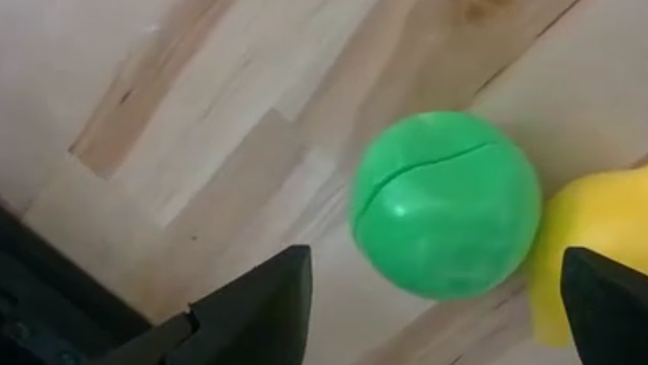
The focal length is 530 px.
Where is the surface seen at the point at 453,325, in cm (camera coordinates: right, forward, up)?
(4.7, 18.7, -5.2)

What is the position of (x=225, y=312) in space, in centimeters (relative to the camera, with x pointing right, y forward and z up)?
(-1.4, 7.7, -1.8)

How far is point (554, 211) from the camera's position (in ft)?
0.453

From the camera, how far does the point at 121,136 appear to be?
0.192m

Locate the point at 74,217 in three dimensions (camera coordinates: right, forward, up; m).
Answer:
(-0.094, 0.214, -0.013)

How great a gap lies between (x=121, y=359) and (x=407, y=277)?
0.080m

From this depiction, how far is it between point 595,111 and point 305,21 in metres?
0.088

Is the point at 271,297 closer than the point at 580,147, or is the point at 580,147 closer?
the point at 271,297

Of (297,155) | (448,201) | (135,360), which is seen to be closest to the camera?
(135,360)

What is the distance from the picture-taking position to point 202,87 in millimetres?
175

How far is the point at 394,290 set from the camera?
188mm

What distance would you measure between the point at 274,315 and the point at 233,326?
1.2 cm

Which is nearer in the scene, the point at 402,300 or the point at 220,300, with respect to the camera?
the point at 220,300

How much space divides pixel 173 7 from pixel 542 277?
13.5 centimetres

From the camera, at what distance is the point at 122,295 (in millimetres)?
226

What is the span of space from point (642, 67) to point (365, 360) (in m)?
0.143

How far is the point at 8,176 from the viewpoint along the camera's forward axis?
0.214 metres

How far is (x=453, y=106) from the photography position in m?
0.154

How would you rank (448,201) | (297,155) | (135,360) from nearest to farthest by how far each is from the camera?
(135,360), (448,201), (297,155)

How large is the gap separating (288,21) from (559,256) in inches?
3.99

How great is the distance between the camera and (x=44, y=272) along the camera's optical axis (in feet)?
0.711

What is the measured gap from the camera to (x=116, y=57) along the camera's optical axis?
0.179 m
